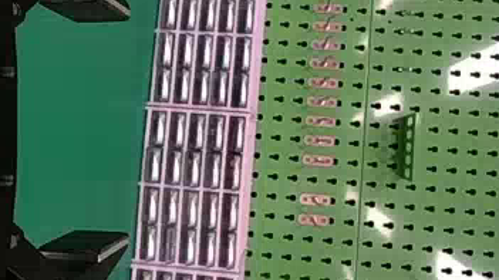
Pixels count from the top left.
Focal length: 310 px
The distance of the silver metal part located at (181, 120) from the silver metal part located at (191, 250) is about 27.1 centimetres.
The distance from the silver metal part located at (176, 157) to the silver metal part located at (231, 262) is 24.2 centimetres.
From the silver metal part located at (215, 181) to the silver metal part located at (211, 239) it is 11.9 centimetres.
